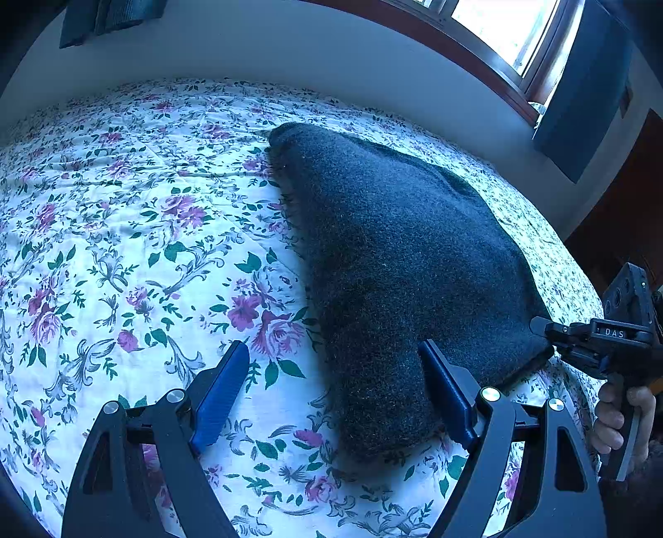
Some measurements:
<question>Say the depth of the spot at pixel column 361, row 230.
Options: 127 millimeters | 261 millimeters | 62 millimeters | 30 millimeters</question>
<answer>127 millimeters</answer>
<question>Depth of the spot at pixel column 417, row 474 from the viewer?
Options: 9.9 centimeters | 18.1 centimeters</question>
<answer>9.9 centimeters</answer>
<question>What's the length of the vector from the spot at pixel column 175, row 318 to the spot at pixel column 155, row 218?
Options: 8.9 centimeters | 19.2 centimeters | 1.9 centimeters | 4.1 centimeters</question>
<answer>8.9 centimeters</answer>
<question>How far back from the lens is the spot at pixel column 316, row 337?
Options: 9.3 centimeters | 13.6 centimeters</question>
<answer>13.6 centimeters</answer>
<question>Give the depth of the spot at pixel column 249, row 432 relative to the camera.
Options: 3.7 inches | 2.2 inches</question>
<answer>3.7 inches</answer>
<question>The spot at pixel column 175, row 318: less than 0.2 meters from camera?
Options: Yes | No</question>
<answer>Yes</answer>
